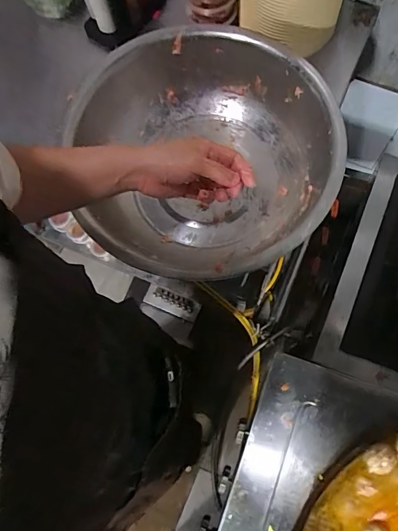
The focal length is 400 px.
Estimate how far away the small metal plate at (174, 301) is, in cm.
132.9
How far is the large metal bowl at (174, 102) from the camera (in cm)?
59.5
